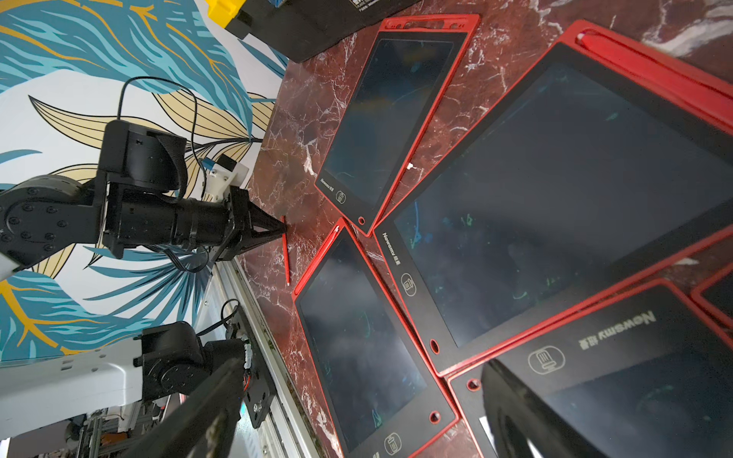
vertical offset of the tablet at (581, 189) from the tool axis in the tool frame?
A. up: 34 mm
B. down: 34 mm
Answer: A
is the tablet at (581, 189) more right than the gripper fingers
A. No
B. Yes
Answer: B
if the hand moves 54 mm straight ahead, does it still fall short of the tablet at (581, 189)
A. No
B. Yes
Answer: B
